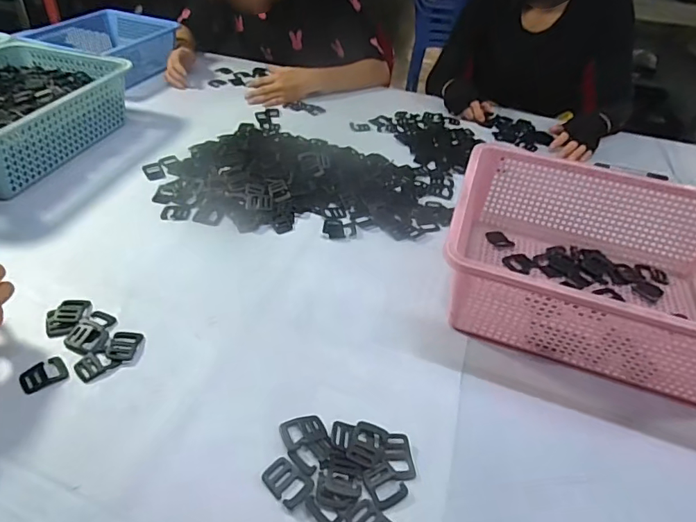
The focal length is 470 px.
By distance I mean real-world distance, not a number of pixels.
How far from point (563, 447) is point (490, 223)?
37.1cm

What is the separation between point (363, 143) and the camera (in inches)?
37.49

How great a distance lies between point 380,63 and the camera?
3.925ft

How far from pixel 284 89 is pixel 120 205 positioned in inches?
19.84

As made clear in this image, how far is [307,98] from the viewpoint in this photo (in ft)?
3.65

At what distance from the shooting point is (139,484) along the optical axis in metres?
0.41

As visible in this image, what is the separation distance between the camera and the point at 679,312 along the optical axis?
2.166 feet

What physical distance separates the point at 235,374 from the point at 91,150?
1.905 feet

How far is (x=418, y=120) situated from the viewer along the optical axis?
1.07 metres

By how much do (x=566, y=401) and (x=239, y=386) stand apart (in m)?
0.36

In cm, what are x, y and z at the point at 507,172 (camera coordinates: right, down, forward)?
(23.7, -13.3, 72.2)

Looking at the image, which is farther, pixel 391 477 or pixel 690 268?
pixel 690 268

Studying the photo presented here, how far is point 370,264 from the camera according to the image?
0.68 metres

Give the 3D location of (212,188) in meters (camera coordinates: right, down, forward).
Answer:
(-0.227, -0.121, 0.765)

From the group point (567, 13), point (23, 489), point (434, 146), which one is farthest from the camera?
point (567, 13)

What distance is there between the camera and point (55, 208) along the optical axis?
2.310 ft

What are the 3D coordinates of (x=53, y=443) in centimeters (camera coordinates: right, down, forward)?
(-28.2, 17.4, 42.4)

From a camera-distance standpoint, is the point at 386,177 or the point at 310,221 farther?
the point at 386,177

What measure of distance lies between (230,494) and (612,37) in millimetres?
1211

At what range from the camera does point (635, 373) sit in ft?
1.78

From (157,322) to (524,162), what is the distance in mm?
561

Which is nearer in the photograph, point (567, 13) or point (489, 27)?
point (567, 13)

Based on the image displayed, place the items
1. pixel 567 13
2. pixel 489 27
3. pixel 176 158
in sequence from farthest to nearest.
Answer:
1. pixel 489 27
2. pixel 567 13
3. pixel 176 158
